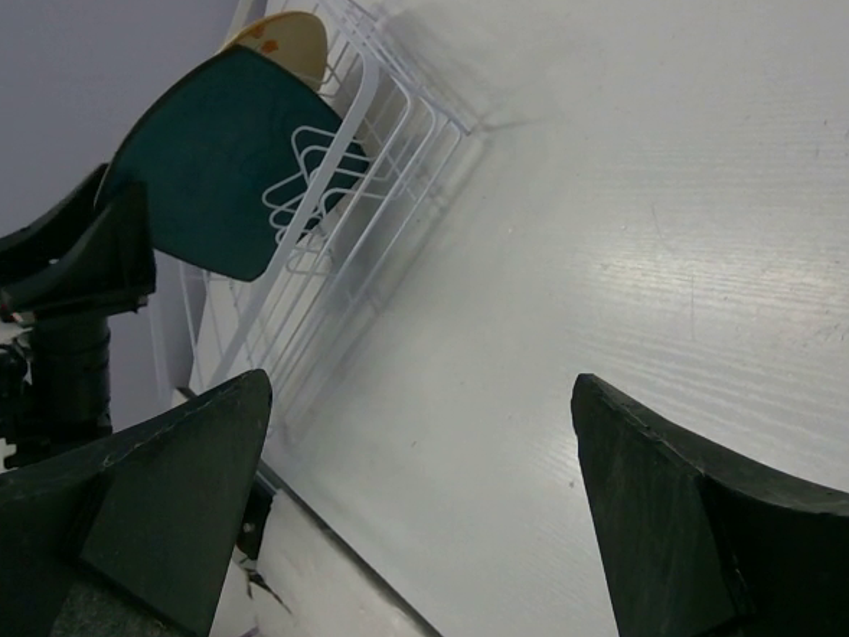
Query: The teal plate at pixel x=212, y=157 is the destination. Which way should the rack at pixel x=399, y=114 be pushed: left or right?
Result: Left.
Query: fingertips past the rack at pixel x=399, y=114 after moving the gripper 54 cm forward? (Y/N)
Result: Y.
